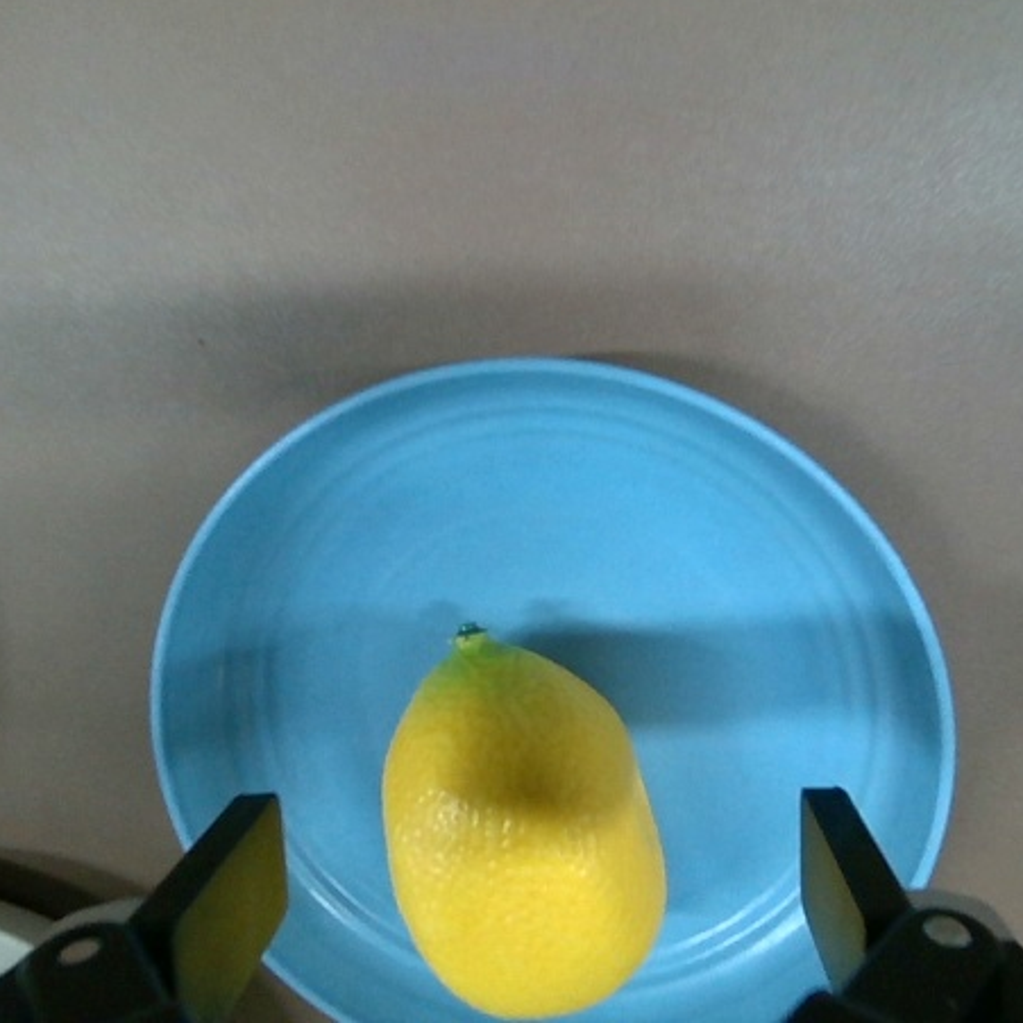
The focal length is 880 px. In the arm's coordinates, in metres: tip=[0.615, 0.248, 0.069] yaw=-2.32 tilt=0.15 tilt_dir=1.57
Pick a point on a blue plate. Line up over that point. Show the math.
Blue plate: pixel (588, 511)
Going straight down, the gripper lands at: (567, 720)
Gap right in the image ≈ 0.001 m
Gap up in the image ≈ 0.038 m
Image right, in the arm's axes = (cos(yaw), sin(yaw)) = (cos(-2.32), sin(-2.32)) = (-0.681, -0.732)
Image up, in the arm's axes = (-sin(yaw), cos(yaw)) = (0.732, -0.681)
Move = gap right · image right + gap up · image up = 0.001 · (-0.681, -0.732) + 0.038 · (0.732, -0.681) = (0.027, -0.027) m
Goal = tip + move = (0.615, 0.248) + (0.027, -0.027) = (0.642, 0.221) m
Distance to move = √(0.027² + (-0.027)²) = 0.038 m
Lined up before the move (within 0.02 m)? 0.038 ≥ 0.02, so no
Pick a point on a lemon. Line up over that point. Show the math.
Lemon: pixel (529, 876)
Going straight down, the gripper lands at: (567, 720)
Gap right in the image ≈ -0.005 m
Gap up in the image ≈ -0.025 m
Image right, in the arm's axes = (cos(yaw), sin(yaw)) = (cos(-2.32), sin(-2.32)) = (-0.681, -0.732)
Image up, in the arm's axes = (-sin(yaw), cos(yaw)) = (0.732, -0.681)
Move = gap right · image right + gap up · image up = -0.005 · (-0.681, -0.732) + (-0.025) · (0.732, -0.681) = (-0.015, 0.021) m
Goal = tip + move = (0.615, 0.248) + (-0.015, 0.021) = (0.600, 0.269) m
Distance to move = √((-0.015)² + 0.021²) = 0.026 m
Lined up before the move (within 0.02 m)? 0.026 ≥ 0.02, so no
